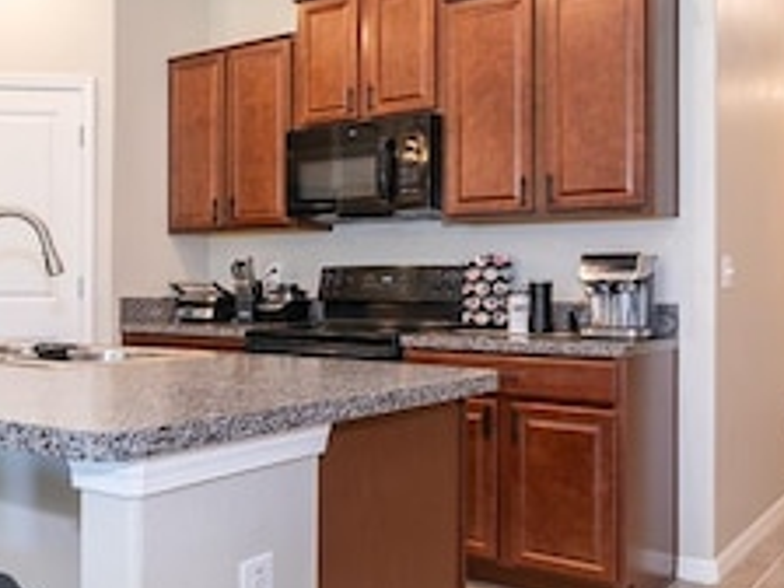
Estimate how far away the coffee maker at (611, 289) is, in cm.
351.8
